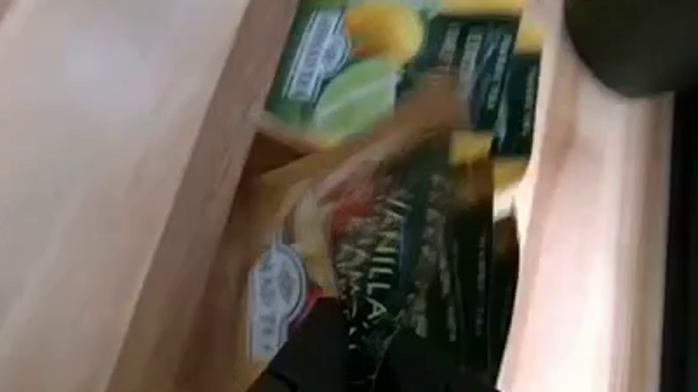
Q1. I want to know how far the point at column 307, row 135 is from the camera. No need to be exact.
A1. Roughly 0.17 m from the viewpoint.

Q2. distance from camera to the point at column 674, row 279? No need to be exact.
A2. It's roughly 0.31 m from the lens.

Q3. Which one's further back, the point at column 646, row 173 or the point at column 100, row 86?
A3. My answer is the point at column 646, row 173.

Q4. Distance of the point at column 632, row 243 from the lens? No need to be exact.
A4. Close to 0.31 m.

Q5. How do the point at column 521, row 385 and the point at column 595, row 220 compare, which is closer to the camera?
A5. It looks like the point at column 521, row 385 is nearer.

Q6. Find the distance between the point at column 521, row 385 and the point at column 646, row 173. No need to be exact.
A6. Best guess: 0.16 m.

